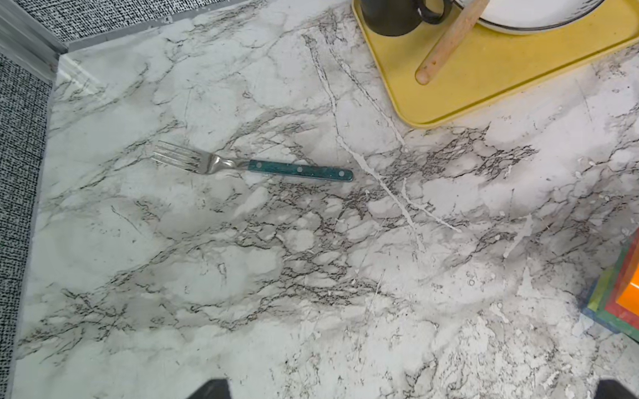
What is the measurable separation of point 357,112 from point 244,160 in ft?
0.431

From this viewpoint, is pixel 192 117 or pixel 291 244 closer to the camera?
pixel 291 244

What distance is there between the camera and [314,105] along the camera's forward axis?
0.431 metres

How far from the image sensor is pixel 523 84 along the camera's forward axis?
0.358 m

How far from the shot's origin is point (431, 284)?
1.074 feet

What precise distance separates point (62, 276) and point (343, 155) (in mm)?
303

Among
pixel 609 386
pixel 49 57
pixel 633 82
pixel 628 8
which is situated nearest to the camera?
pixel 609 386

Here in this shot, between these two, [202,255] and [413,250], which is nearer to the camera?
[413,250]

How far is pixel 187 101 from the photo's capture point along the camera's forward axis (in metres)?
0.484

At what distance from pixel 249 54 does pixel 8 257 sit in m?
0.341

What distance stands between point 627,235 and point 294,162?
33.2 centimetres

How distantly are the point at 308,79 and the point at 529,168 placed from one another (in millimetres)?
265

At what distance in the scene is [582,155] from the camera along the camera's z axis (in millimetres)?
319

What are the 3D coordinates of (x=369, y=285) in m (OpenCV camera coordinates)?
(0.049, 0.075, 0.345)

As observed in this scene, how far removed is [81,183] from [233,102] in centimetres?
18.2

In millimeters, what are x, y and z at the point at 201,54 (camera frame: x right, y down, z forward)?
(-141, -171, 507)

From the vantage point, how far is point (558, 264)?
296 millimetres

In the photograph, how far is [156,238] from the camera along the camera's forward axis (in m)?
0.429

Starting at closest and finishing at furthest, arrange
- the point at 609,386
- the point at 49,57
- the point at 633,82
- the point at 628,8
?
the point at 609,386, the point at 633,82, the point at 628,8, the point at 49,57

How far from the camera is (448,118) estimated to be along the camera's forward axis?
366 mm

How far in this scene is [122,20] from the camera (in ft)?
1.922

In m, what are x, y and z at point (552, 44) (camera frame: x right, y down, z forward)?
(0.258, -0.163, 0.364)
